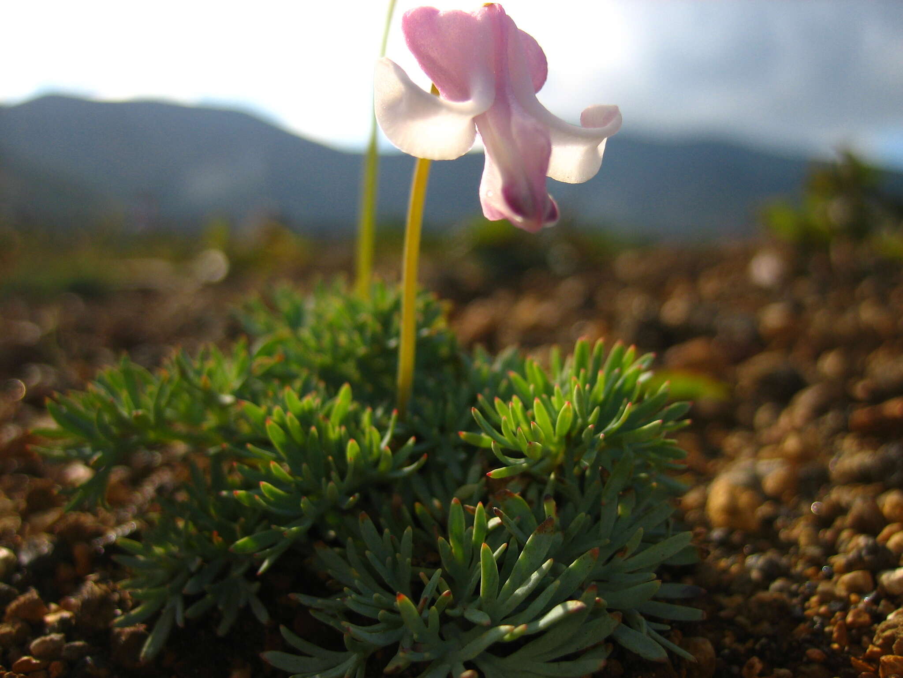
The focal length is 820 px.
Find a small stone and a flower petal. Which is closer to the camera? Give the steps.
Small stone: at (735, 500), depth ≈ 11.8 cm
Flower petal: at (516, 169), depth ≈ 7.4 cm
Compare the depths: 7.4 < 11.8
Closer: flower petal
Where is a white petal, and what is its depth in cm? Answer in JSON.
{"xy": [425, 115], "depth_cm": 7.2}
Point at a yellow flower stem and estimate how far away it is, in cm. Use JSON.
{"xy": [412, 283], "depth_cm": 9.4}
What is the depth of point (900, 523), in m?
0.106
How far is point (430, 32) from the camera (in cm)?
7.6
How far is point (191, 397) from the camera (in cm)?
10.5
